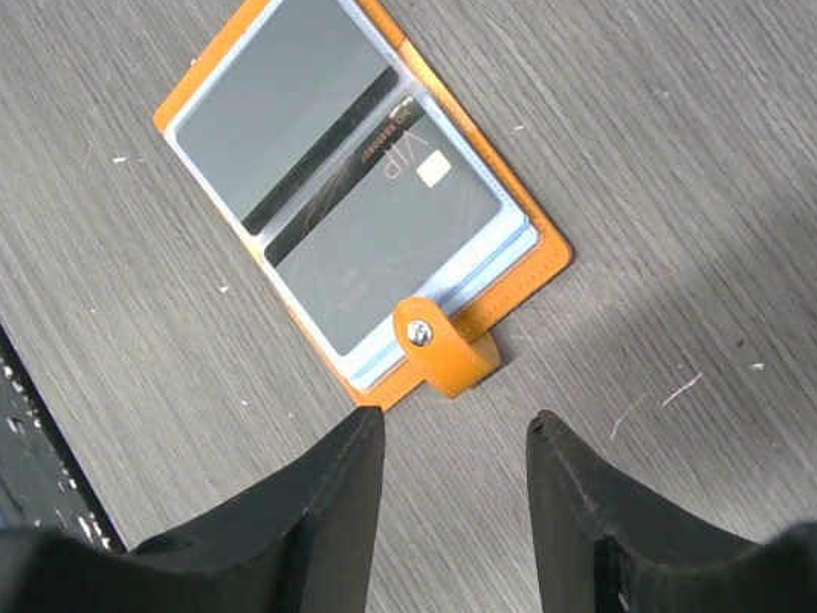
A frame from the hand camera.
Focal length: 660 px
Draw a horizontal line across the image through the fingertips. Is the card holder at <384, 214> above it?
Yes.
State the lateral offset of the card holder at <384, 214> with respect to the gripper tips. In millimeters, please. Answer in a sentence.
Taken left-right from the claw, the card holder at <384, 214> is located 25 millimeters left.
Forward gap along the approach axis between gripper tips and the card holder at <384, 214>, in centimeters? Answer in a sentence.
Ignoring sideways offset, the card holder at <384, 214> is ahead of the fingertips along the approach axis by 10.7 centimeters.
